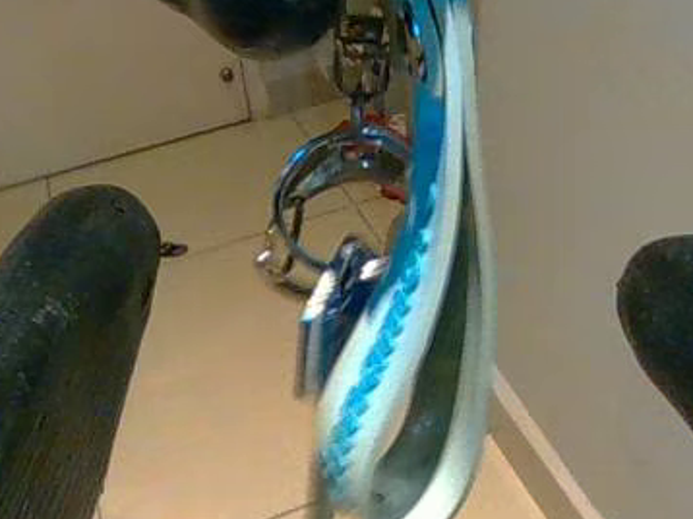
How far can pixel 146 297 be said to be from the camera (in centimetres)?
9.6

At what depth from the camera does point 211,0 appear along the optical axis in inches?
3.65

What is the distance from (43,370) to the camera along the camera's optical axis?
0.226 feet

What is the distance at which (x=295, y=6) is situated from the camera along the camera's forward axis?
0.089 m

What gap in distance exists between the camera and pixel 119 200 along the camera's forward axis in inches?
3.69

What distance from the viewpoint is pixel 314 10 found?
0.090 metres

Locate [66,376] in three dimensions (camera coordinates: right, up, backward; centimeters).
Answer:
(-2.6, -1.1, -7.2)

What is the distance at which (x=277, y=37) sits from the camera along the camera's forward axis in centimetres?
9.2

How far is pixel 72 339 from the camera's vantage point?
7.4 centimetres

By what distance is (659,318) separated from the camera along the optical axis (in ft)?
0.310
